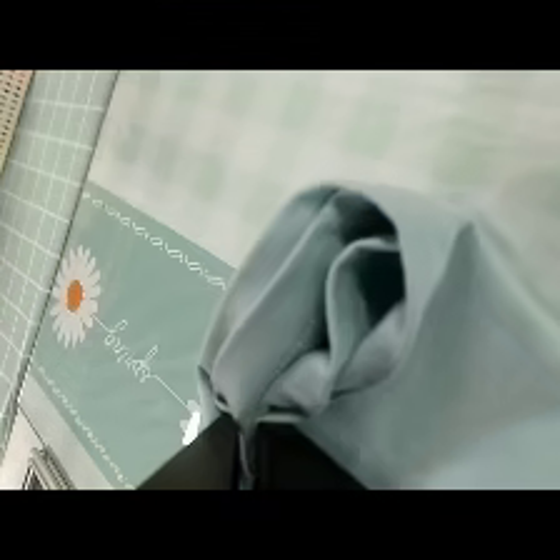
> quick check: the spot at pixel x=506, y=171 or the spot at pixel x=186, y=241 closer to cam?
The spot at pixel x=506, y=171
> how far behind the spot at pixel x=156, y=323, depth-wise, is the spot at pixel x=41, y=356? Measure in inches.
8.0 inches
> What's the distance between the spot at pixel x=151, y=258 and the spot at pixel x=21, y=418? Measure in inches.
14.4 inches
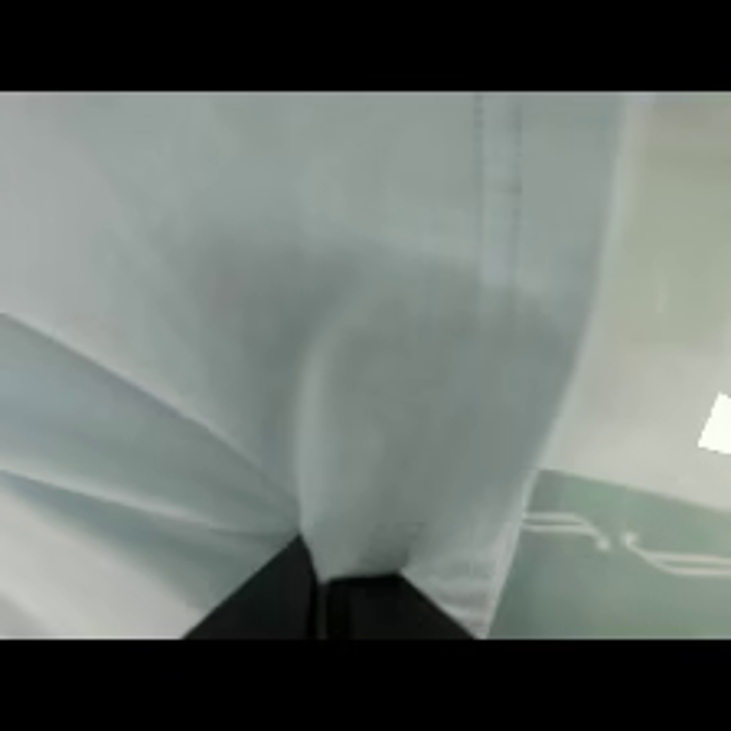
> quick check: the spot at pixel x=628, y=589 or the spot at pixel x=670, y=425 closer to cam?
The spot at pixel x=670, y=425
> how far behind the spot at pixel x=696, y=308, depth-wise, is the spot at pixel x=726, y=530? Measure in inches.
1.5 inches
> What's the distance between the spot at pixel x=683, y=337 and the spot at pixel x=726, y=530? Measure in inches.
2.5 inches
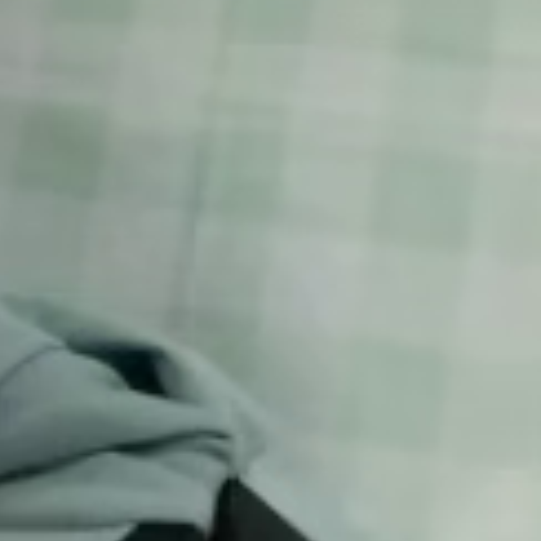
> What's the distance between the spot at pixel x=241, y=166 and the spot at pixel x=232, y=352? Measure in inches.
3.3 inches
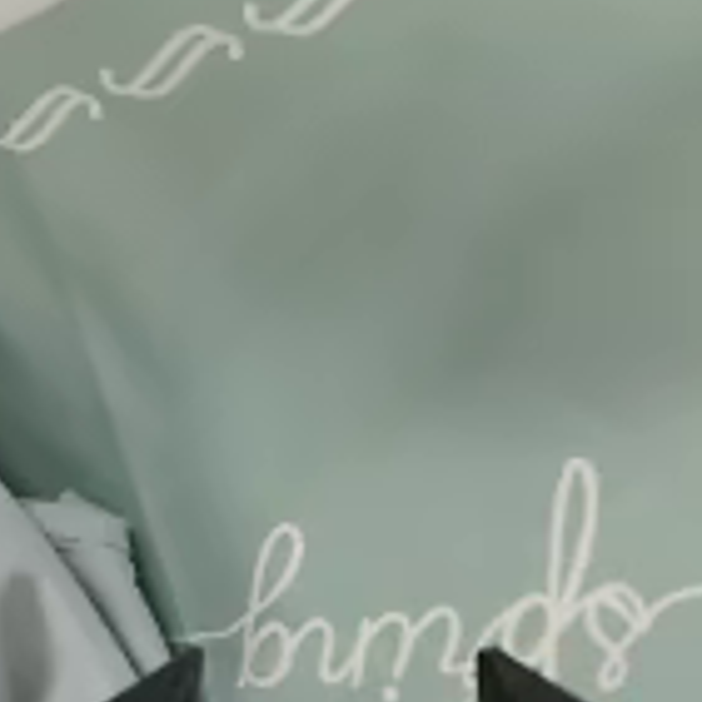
> What's the distance between the spot at pixel x=216, y=410 and the spot at pixel x=336, y=644? Measure in inches.
2.3 inches
